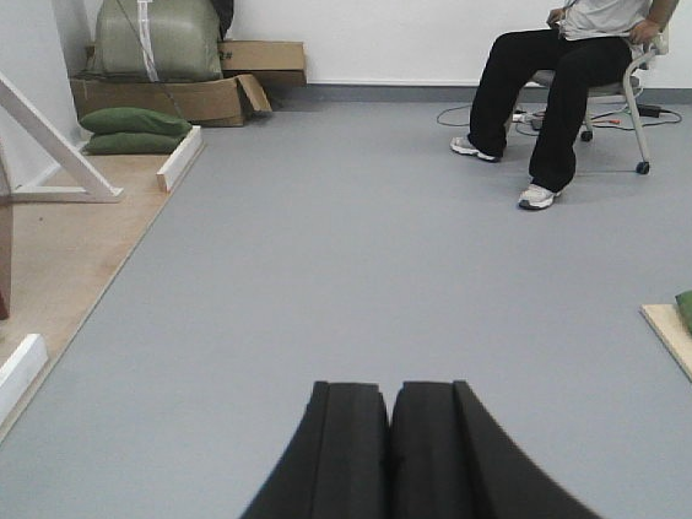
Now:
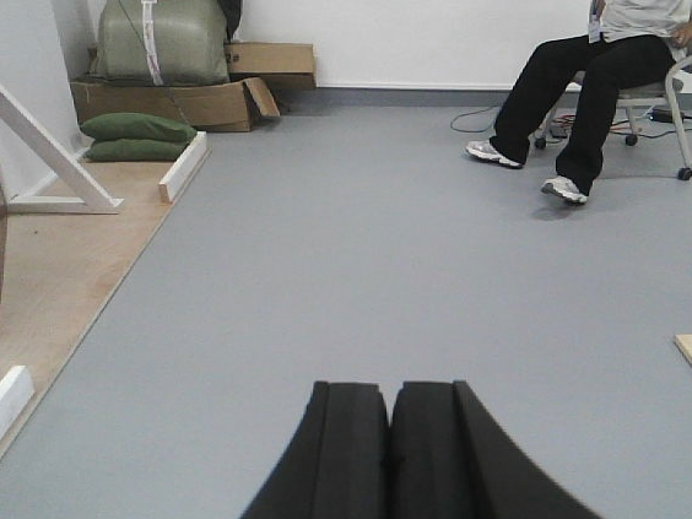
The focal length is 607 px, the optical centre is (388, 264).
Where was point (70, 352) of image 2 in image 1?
[79, 325]
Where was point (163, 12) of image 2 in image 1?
[159, 11]
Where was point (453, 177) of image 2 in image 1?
[438, 167]
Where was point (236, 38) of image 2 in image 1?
[228, 36]
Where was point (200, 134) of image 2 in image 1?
[195, 128]
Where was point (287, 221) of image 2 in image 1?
[280, 208]
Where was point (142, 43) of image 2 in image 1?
[139, 41]
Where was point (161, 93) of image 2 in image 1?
[157, 89]
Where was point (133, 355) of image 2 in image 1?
[138, 327]
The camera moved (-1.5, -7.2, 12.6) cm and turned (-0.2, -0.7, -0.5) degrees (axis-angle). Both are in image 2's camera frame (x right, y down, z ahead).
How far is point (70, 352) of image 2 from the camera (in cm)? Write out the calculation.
In image 1: (79, 325)
Lens distortion: small
With the camera's turn undone = (79, 325) rotated by (0.2, 0.7, 0.5) degrees = (88, 320)
Disparity in y = 320 - 352 = -32 px
Pixels from centre = 320 - 264 = 56 px
Depth = (focal length * move down - pixels from centre * move ahead) / disparity = (607 * (-7.2) - 56 * 12.6) / (-32) = (-4370.4 - 705.6) / (-32) = -5076 / (-32) = 158.6 cm
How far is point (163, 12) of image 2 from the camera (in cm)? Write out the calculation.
In image 1: (159, 11)
Lens distortion: small
With the camera's turn undone = (159, 11) rotated by (0.2, 0.7, 0.5) degrees = (169, 8)
Disparity in x = 169 - 163 = 6 px, too small to triangulate
Depth by eye ~ 301.7 cm
